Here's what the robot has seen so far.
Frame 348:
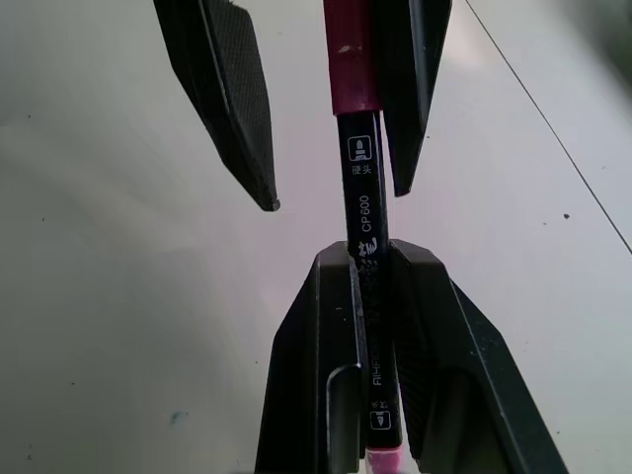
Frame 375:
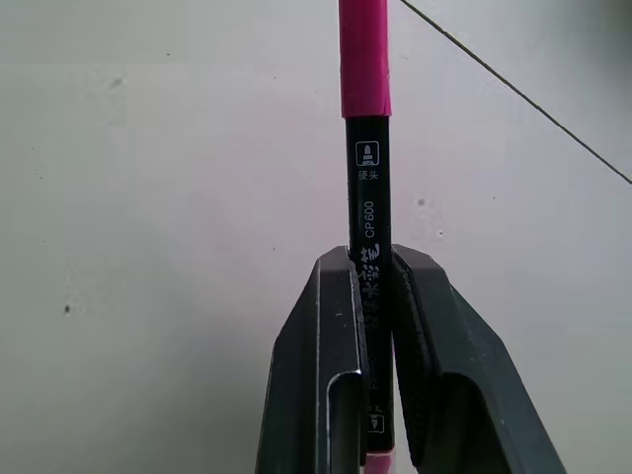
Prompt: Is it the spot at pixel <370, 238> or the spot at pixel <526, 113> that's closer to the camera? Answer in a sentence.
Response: The spot at pixel <370, 238> is nearer.

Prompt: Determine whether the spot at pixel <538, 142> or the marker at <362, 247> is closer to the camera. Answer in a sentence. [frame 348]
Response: The marker at <362, 247> is closer to the camera.

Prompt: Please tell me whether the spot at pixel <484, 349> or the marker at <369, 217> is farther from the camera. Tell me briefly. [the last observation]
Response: Looks like the marker at <369, 217>.

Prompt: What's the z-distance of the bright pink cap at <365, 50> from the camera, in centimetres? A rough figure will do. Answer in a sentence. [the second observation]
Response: The bright pink cap at <365, 50> sits about 8 cm away.

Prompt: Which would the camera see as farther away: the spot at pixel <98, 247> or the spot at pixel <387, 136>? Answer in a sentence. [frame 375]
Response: The spot at pixel <98, 247> is farther.

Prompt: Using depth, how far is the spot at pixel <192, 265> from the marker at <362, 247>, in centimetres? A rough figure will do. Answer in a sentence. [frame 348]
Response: I get 8 cm.

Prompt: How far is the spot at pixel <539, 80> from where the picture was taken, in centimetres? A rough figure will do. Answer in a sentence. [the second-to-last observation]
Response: I'd estimate 23 cm.

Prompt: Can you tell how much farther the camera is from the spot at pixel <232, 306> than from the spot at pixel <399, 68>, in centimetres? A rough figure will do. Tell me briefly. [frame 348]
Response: Something like 6 cm.

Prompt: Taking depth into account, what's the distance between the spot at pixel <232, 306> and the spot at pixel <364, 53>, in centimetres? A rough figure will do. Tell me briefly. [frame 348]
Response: 10 cm or so.

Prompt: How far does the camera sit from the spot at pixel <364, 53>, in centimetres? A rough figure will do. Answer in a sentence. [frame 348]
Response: Its depth is about 8 cm.

